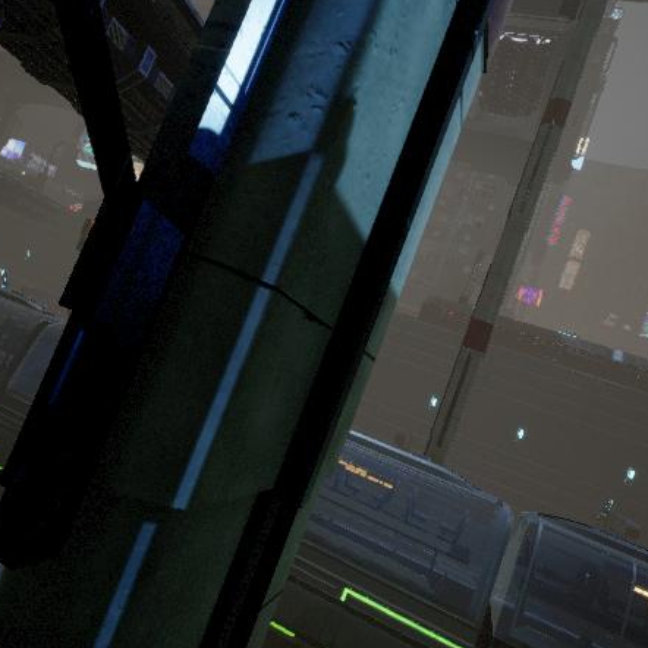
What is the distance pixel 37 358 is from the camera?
1700 centimetres

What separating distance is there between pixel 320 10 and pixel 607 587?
42.9 ft

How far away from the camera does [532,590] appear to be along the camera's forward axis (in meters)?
10.5

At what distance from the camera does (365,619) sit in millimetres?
11352

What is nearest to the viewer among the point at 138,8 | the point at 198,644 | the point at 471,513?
the point at 198,644

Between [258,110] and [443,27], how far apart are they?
147cm

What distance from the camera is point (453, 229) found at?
40730 mm

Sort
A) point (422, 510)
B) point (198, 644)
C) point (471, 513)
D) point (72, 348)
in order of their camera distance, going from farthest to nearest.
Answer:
point (471, 513) > point (422, 510) > point (198, 644) > point (72, 348)

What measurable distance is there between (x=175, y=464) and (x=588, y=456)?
29.8m

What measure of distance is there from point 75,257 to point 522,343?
3579 cm

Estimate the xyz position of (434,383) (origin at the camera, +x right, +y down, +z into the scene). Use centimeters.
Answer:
(712, 385, 2932)

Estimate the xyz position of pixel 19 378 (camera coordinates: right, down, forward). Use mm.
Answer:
(-10308, 1932, 16633)

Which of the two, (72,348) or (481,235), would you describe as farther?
(481,235)

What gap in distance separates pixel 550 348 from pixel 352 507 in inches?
844

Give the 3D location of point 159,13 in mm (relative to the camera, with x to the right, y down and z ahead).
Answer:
(-3134, -5938, 9569)

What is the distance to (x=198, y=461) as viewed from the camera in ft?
5.75

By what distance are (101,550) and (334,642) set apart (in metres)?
12.4

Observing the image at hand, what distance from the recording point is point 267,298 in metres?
1.83

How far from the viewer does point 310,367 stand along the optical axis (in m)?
2.40

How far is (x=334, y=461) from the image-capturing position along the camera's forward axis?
11.2 feet

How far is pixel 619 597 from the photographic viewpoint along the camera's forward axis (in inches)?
940

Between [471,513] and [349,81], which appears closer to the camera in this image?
[349,81]

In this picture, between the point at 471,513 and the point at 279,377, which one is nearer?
the point at 279,377
